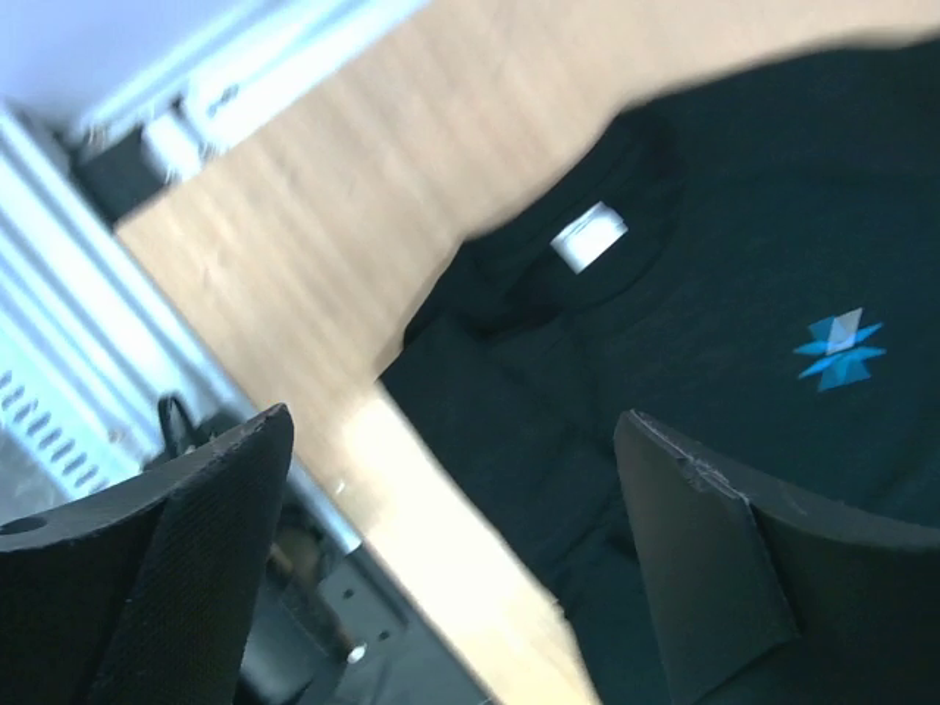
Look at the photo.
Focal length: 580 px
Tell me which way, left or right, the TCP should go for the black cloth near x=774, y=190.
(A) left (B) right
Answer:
B
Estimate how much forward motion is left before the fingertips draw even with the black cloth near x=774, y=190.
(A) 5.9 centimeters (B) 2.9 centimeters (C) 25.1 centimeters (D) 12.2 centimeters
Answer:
C
